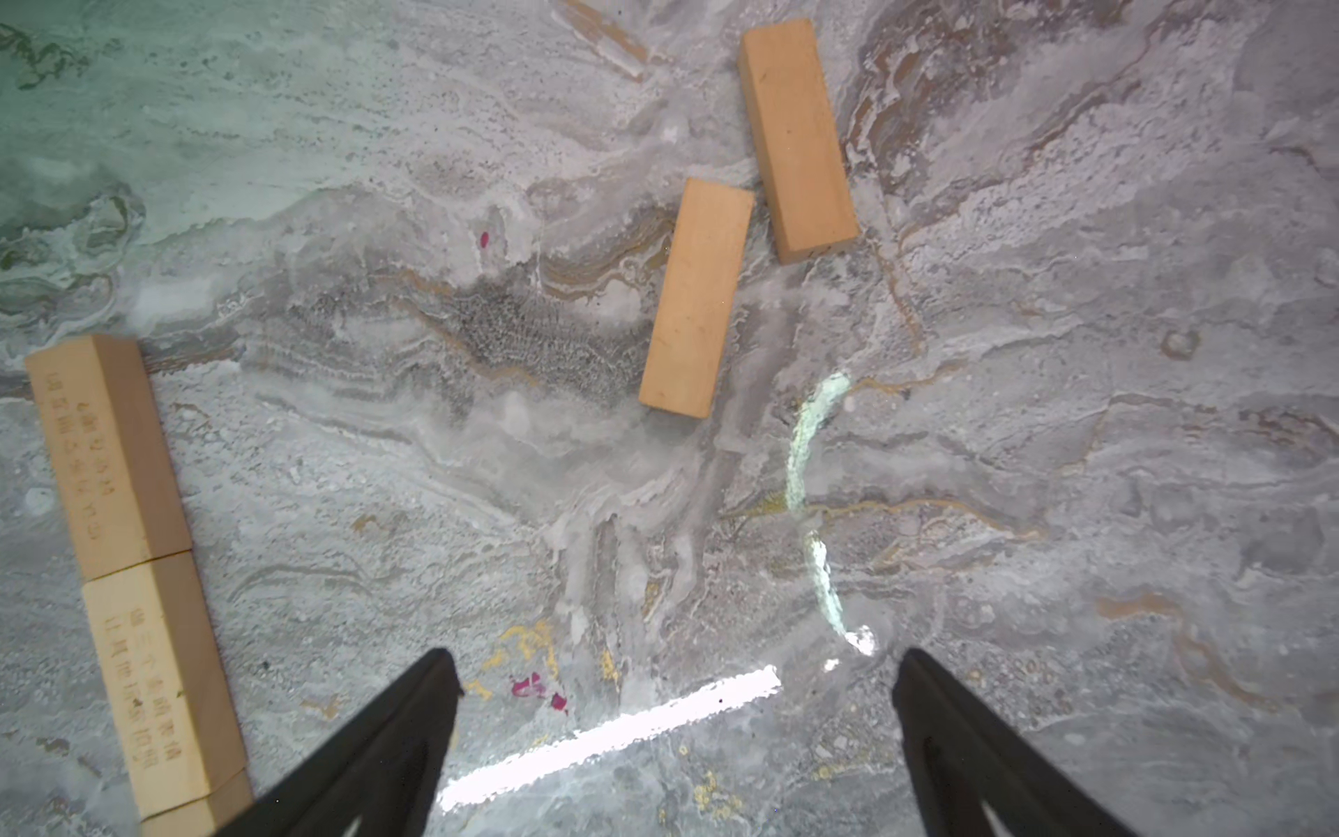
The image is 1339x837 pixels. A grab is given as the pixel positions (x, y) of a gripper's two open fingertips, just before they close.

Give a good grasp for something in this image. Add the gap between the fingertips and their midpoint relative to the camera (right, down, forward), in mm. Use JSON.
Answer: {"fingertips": [[632, 291], [757, 321]], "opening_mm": 47, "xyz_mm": [9, -35, 171]}

